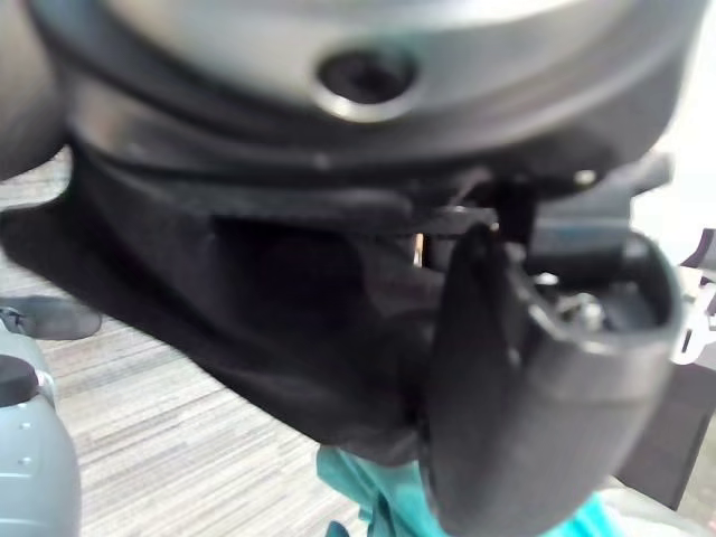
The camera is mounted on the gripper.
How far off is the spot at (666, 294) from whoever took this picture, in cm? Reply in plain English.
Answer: Looking through the camera, the spot at (666, 294) is about 5.0 cm away.
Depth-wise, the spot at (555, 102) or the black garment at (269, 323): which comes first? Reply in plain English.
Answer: In this photo, of the spot at (555, 102) and the black garment at (269, 323), the one closer to the camera is the spot at (555, 102).
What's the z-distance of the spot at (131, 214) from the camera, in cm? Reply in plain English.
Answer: Measured from the camera, the spot at (131, 214) is 7.0 cm away.
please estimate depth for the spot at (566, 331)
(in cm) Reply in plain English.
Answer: The range from the camera to the spot at (566, 331) is 4.4 cm.
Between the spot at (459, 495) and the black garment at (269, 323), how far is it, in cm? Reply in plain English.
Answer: The segment joining the black garment at (269, 323) and the spot at (459, 495) has a length of 5.8 cm.
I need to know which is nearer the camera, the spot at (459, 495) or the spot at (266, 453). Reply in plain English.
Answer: Out of the spot at (459, 495) and the spot at (266, 453), closest to the camera is the spot at (459, 495).
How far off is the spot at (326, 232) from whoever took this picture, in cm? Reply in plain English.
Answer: The z-distance from the camera to the spot at (326, 232) is 8.3 cm.
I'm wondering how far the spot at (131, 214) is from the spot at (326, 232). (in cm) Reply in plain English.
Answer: The spot at (326, 232) and the spot at (131, 214) sit about 4.1 cm from each other.
